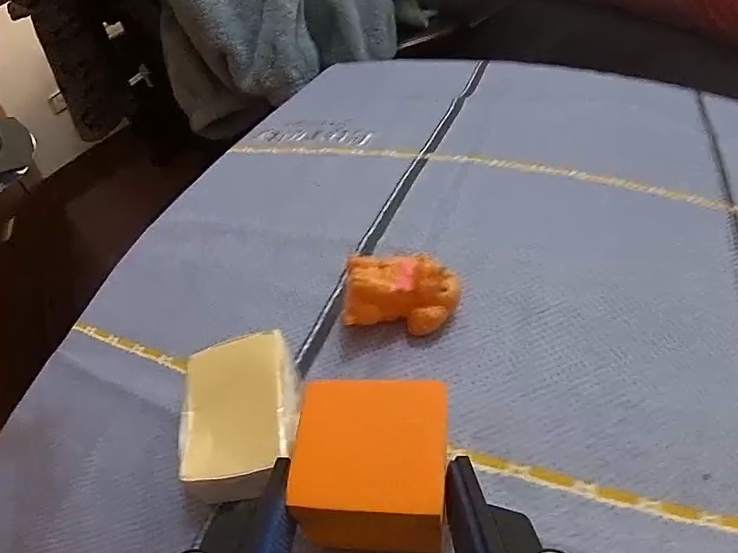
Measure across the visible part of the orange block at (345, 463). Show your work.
True size ≈ 3.5 cm
Endpoints: (291, 460), (446, 469)
Size in the image = √((446 − 291)² + (469 − 460)²) = 155 px
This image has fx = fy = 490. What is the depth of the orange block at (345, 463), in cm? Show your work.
Distance = focal length × true size / size in the image = 490 × 3.5 / 155 = 11.1 cm
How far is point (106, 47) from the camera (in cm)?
75.5
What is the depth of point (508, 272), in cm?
18.7
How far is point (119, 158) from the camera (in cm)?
174.5
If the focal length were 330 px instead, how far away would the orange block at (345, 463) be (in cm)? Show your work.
Distance = focal length × true size / size in the image = 330 × 3.5 / 155 = 7.5 cm
